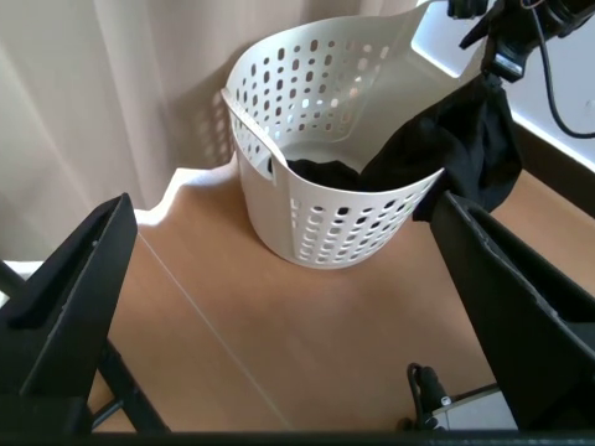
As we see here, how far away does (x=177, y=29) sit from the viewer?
59.2 cm

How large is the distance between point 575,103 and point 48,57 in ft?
3.14

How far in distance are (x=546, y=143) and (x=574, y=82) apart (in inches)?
5.55

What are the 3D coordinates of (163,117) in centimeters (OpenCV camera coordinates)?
(-24.6, -19.5, 72.4)

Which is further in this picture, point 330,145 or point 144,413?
point 330,145

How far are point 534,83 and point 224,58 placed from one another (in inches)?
26.22

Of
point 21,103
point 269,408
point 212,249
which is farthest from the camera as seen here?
point 212,249

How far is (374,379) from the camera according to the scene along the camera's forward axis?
0.72 m

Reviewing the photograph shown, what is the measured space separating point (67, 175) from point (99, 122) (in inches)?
5.95

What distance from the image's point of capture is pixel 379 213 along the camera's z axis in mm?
596

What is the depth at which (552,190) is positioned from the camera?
39.36 inches

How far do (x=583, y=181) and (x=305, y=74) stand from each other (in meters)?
0.65

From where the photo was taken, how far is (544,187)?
1004 millimetres

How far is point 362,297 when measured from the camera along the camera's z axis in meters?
0.80

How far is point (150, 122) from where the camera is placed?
681 millimetres

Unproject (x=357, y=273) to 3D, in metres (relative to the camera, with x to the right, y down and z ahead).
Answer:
(0.117, 0.099, 0.823)

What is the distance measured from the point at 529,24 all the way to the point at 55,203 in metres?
0.72

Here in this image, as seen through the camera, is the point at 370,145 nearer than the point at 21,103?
No

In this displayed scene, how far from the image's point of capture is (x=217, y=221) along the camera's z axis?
85.1 centimetres

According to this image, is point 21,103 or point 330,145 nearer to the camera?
point 21,103

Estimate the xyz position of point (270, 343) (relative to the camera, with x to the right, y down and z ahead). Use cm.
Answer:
(-4.9, 21.6, 72.6)

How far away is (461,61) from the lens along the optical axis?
991mm

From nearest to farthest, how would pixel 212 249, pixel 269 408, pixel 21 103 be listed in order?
pixel 21 103, pixel 269 408, pixel 212 249
